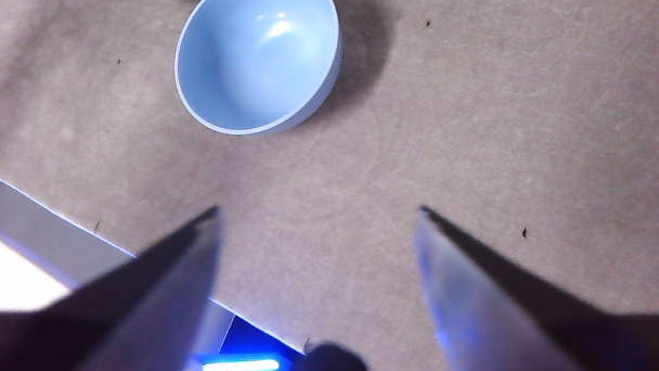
### How far must the jaws travel forward to reach the level of the blue bowl at [259, 50]? Tell me briefly.
Something like 30.1 centimetres.

### How far does the blue bowl at [259, 50] sit to either side of the jaws? Tell me briefly.
Something like 5.2 centimetres to the left.

